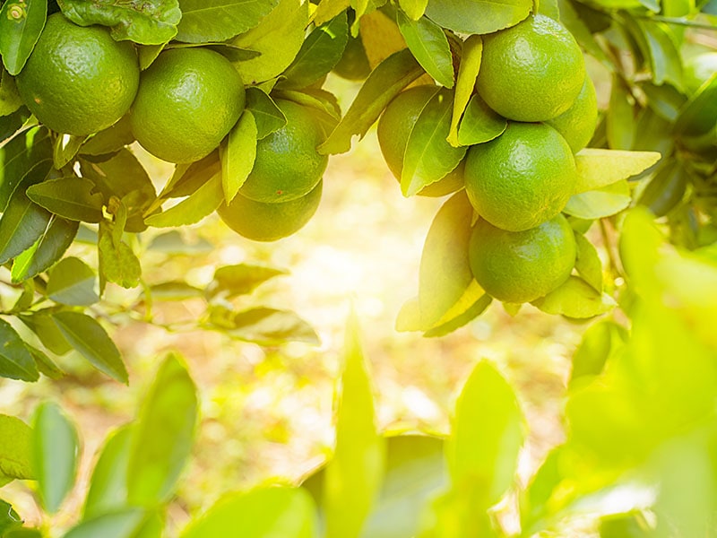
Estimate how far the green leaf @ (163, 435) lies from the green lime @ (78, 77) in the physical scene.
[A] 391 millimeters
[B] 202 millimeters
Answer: B
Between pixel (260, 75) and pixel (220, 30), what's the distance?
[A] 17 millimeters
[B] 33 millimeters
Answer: B
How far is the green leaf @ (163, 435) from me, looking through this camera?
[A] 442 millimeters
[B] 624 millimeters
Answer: A
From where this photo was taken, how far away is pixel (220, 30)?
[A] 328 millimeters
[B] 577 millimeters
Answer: B
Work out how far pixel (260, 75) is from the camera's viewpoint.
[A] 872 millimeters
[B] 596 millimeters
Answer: B
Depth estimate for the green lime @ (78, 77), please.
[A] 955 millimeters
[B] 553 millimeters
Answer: B
